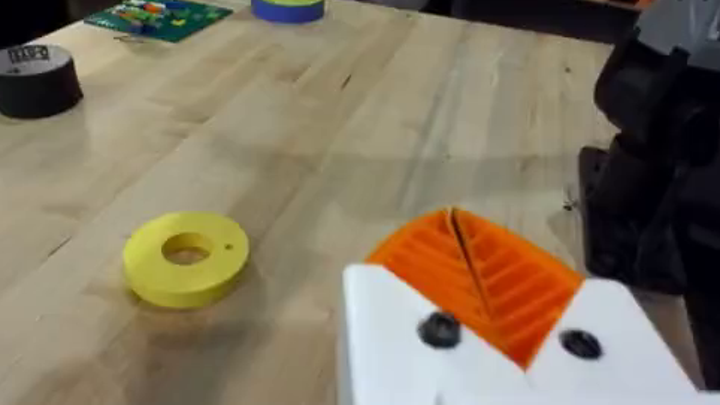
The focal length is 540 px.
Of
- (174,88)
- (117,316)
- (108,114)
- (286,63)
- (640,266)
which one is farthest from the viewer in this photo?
(286,63)

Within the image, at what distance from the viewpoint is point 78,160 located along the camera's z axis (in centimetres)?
48.6

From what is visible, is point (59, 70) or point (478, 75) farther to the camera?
point (478, 75)

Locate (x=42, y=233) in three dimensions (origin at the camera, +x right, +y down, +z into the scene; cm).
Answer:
(-24.5, 2.4, 40.3)

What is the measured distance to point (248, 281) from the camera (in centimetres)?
38.8

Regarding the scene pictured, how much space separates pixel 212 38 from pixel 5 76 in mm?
311

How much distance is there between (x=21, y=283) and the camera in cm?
36.1

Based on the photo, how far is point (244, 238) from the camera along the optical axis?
40.1cm

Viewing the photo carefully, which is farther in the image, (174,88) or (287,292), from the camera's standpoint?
(174,88)

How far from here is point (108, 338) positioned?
1.094 ft

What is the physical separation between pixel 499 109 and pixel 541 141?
0.251 feet

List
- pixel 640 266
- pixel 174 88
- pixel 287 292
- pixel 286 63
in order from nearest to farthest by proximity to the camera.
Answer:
1. pixel 287 292
2. pixel 640 266
3. pixel 174 88
4. pixel 286 63

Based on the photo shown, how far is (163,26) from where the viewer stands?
77.3 centimetres

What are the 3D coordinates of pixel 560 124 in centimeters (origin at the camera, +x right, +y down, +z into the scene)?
(23.2, -9.0, 65.0)

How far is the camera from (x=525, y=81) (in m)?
0.75

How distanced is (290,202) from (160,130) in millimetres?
179

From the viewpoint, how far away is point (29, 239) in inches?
15.56

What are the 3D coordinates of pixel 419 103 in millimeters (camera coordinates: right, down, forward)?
(70, -118, 657)

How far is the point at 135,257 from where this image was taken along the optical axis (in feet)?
1.22

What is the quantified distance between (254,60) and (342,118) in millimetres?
188

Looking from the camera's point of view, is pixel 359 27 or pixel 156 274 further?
pixel 359 27

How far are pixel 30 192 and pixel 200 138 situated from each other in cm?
16.4

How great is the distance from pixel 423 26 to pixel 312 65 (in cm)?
26.8
